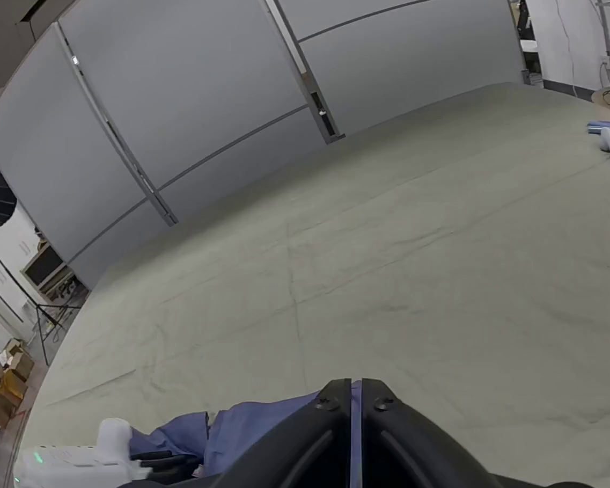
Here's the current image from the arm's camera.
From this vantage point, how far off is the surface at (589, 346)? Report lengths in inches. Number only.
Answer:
8.3
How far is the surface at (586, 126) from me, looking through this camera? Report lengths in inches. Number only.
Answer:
19.1
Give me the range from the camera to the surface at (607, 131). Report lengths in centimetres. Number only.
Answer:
37.8
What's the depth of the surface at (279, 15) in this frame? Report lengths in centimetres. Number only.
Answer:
117.7
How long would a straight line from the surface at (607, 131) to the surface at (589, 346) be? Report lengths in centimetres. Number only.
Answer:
49.3
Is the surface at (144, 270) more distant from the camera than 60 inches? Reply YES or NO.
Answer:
NO
